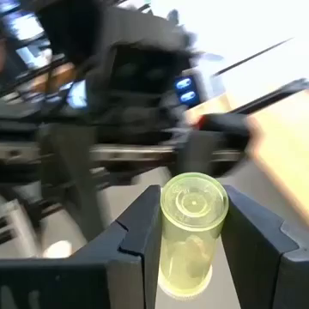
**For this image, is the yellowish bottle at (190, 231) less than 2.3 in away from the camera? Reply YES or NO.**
NO.

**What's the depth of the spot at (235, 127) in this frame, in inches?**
7.6

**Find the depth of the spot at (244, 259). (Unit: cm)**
7.8

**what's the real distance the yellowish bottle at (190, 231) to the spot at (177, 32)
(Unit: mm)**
126

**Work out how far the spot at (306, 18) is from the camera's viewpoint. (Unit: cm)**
264.2

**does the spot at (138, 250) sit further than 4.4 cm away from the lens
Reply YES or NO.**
YES.

